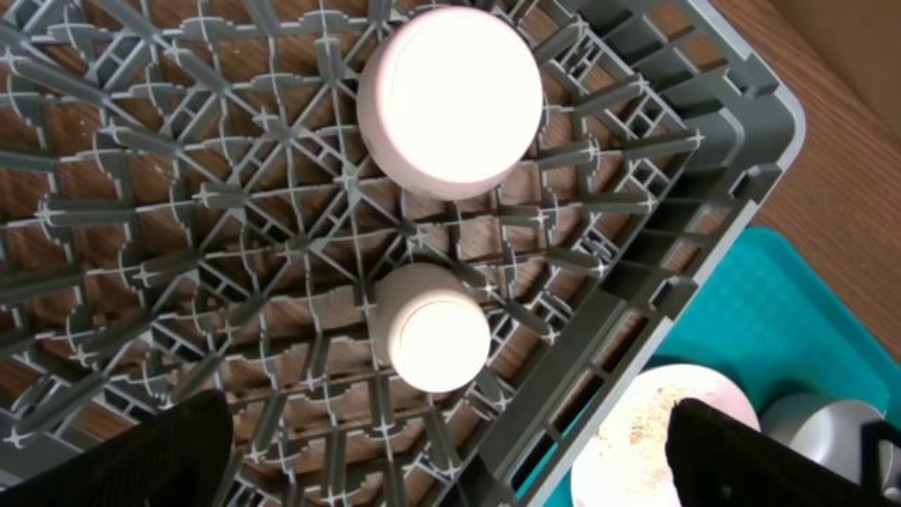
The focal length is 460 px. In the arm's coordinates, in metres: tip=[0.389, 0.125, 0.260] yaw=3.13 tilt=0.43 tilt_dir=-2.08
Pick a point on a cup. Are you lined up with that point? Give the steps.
Cup: pixel (432, 331)
Spot straight below the gripper: (377, 271)
Gap right in the picture ≈ 0.022 m
Gap up in the picture ≈ -0.019 m
Picture right, in the arm's axes = (cos(yaw), sin(yaw)) = (cos(3.13), sin(3.13)) = (-1.000, 0.012)
Picture up, in the arm's axes = (-sin(yaw), cos(yaw)) = (-0.012, -1.000)
Move = gap right × picture right + gap up × picture up = 0.022 × (-1.000, 0.012) + (-0.019) × (-0.012, -1.000) = (-0.022, 0.019) m
New position = tip + move = (0.389, 0.125) + (-0.022, 0.019) = (0.367, 0.144) m
Length of the move = √((-0.022)² + 0.019²) = 0.029 m
Lined up (within 0.02 m)? 0.029 ≥ 0.02, so no
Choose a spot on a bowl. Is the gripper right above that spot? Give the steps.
Bowl: pixel (451, 96)
Spot straight below the gripper: (377, 271)
Gap right in the picture ≈ 0.036 m
Gap up in the picture ≈ 0.107 m
Picture right, in the arm's axes = (cos(yaw), sin(yaw)) = (cos(3.13), sin(3.13)) = (-1.000, 0.012)
Picture up, in the arm's axes = (-sin(yaw), cos(yaw)) = (-0.012, -1.000)
Move = gap right × picture right + gap up × picture up = 0.036 × (-1.000, 0.012) + 0.107 × (-0.012, -1.000) = (-0.037, -0.107) m
New position = tip + move = (0.389, 0.125) + (-0.037, -0.107) = (0.352, 0.018) m
Length of the move = √((-0.037)² + (-0.107)²) = 0.113 m
Lined up (within 0.02 m)? 0.113 ≥ 0.02, so no
